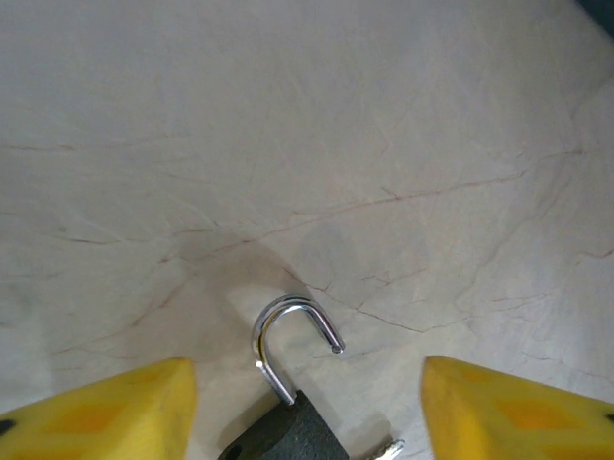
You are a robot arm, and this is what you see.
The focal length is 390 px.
**Which has more distance from the camera: the key at (x=386, y=453) or the padlock at (x=288, y=430)?**
the key

**Point (x=130, y=385) is less than 3 centimeters from camera, true?**
no

**how far is the key at (x=386, y=453) from the padlock at (x=288, y=430) in real life**
5.0 centimeters

**the depth at point (x=545, y=73)?**
15.2 centimeters

